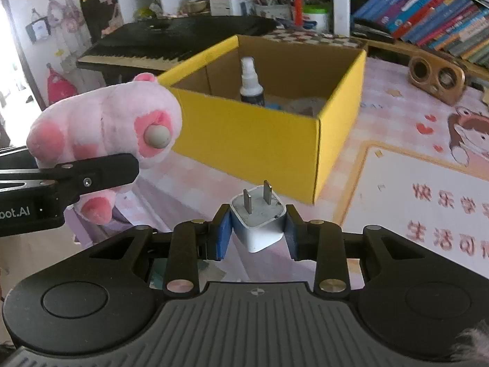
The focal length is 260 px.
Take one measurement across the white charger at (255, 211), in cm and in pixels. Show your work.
True size: about 3.2 cm
Endpoints: (244, 190), (273, 244)
Size in the image = sqrt((273 - 244)^2 + (244 - 190)^2) = 61 px
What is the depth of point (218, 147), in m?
0.319
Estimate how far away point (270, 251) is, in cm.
25.5
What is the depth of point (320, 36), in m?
0.635
